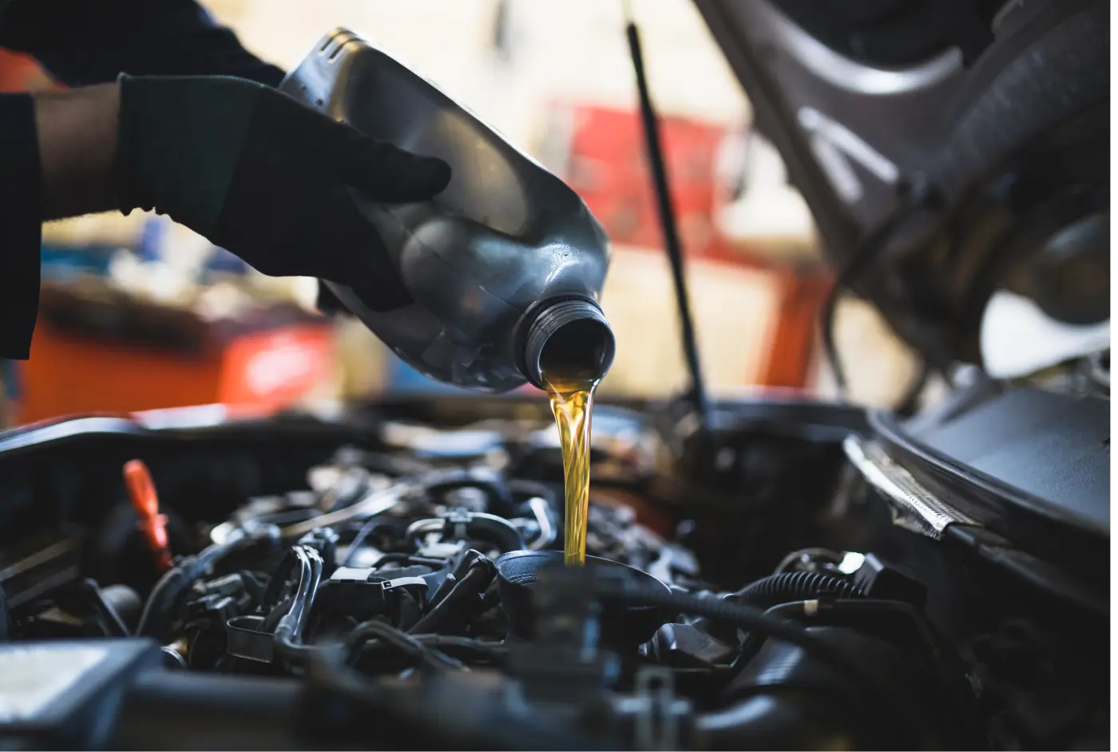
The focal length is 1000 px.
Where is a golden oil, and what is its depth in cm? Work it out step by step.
Position in the image: (573, 459)
Endpoints: (572, 380), (578, 564)
Apparent size = √((578 - 572)² + (564 - 380)²) = 184 px
True size ≈ 12.8 cm
Depth = focal length · true size / apparent size = 1000 · 12.8 / 184 = 69.6 cm
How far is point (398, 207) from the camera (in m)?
0.672
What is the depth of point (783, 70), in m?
1.013
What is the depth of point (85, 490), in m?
0.836
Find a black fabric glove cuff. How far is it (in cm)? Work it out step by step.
Position in the image: (181, 143)
Endpoints: (156, 210), (207, 76)
Apparent size = √((207 - 156)² + (210 - 76)²) = 143 px
True size ≈ 8.7 cm
Depth = focal length · true size / apparent size = 1000 · 8.7 / 143 = 60.8 cm
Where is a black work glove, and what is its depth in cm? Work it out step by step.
Position in the image: (266, 178)
Endpoints: (120, 117), (410, 296)
Apparent size = √((410 - 120)² + (296 - 117)²) = 341 px
True size ≈ 21.1 cm
Depth = focal length · true size / apparent size = 1000 · 21.1 / 341 = 61.9 cm
